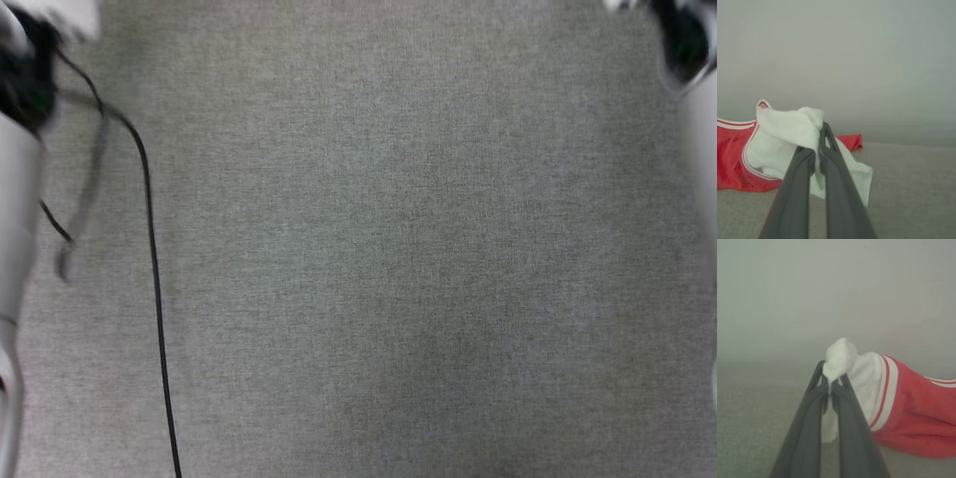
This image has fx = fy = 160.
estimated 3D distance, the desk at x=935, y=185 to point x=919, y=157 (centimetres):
4.0
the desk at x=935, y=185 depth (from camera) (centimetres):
18.3
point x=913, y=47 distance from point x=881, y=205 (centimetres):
21.8
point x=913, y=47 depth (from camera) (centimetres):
24.7
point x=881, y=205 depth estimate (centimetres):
16.5
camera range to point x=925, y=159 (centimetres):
21.1
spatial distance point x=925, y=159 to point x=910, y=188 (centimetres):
5.0
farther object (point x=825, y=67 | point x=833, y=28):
point x=825, y=67
